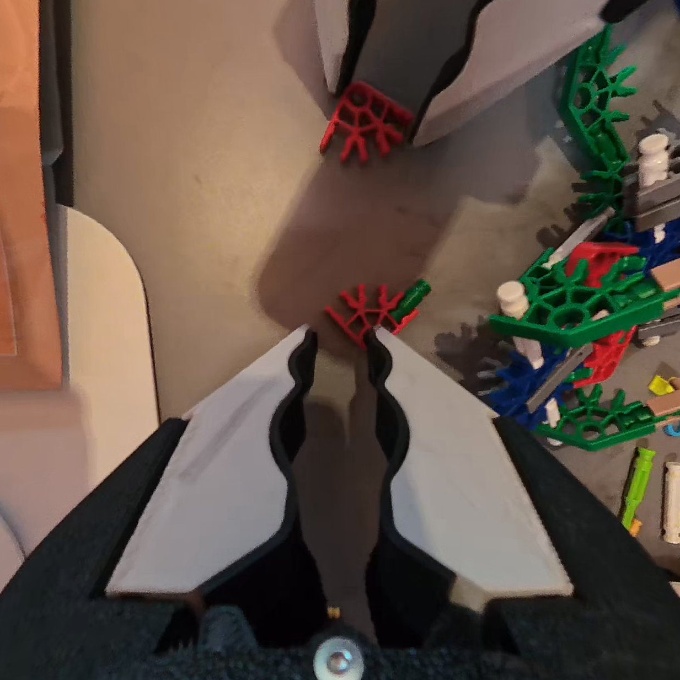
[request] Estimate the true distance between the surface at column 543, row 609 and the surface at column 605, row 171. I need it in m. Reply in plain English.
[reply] The distance separating the surface at column 543, row 609 and the surface at column 605, row 171 is roughly 0.158 m.
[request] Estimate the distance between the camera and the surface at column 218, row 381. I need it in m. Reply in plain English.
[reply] The picture puts the surface at column 218, row 381 at a depth of 0.150 m.
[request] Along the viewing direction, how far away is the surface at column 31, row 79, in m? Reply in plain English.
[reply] In camera coordinates, the surface at column 31, row 79 has a depth of 0.124 m.
